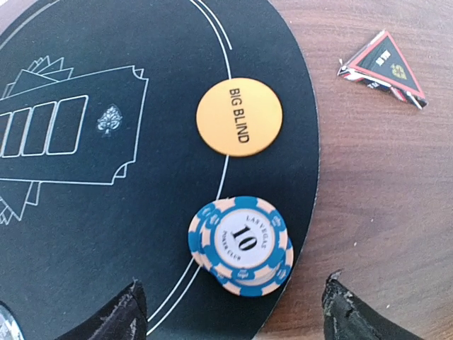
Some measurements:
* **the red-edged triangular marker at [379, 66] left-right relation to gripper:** right
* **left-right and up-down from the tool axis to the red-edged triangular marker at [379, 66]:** 9.8 cm to the right, 9.7 cm up
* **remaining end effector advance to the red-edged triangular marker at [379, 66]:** 8.3 cm
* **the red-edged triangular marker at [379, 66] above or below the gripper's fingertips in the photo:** above
